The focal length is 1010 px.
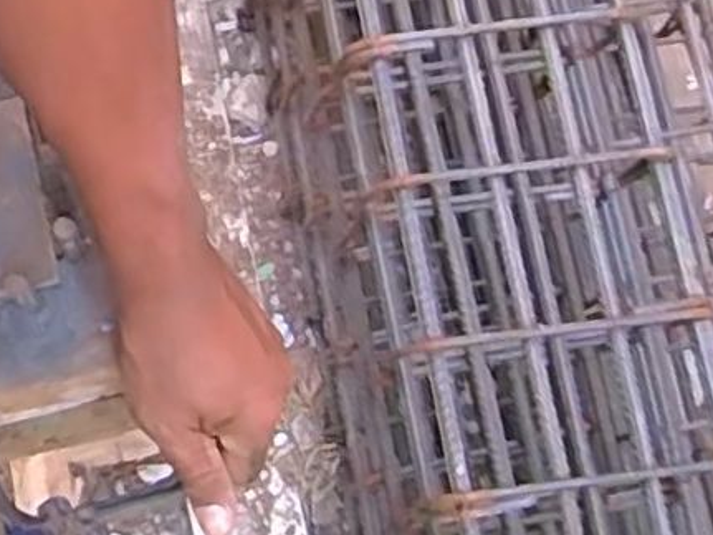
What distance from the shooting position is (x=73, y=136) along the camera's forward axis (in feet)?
1.135

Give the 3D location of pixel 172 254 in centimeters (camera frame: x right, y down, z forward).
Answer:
(-7.4, -0.5, 40.0)

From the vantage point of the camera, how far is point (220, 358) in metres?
0.427

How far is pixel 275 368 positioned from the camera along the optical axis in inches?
17.53

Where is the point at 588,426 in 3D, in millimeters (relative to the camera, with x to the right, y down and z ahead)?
(203, 145, 965)

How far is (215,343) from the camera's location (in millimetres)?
426

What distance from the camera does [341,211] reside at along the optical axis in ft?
3.229

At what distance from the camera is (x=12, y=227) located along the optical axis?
0.465 meters

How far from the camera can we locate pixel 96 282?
472mm

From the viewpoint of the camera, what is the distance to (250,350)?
437 millimetres

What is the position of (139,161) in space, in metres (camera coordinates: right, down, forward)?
(-0.080, -0.039, 0.363)

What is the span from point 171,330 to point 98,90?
119 mm

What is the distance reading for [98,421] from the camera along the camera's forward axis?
1.769 ft
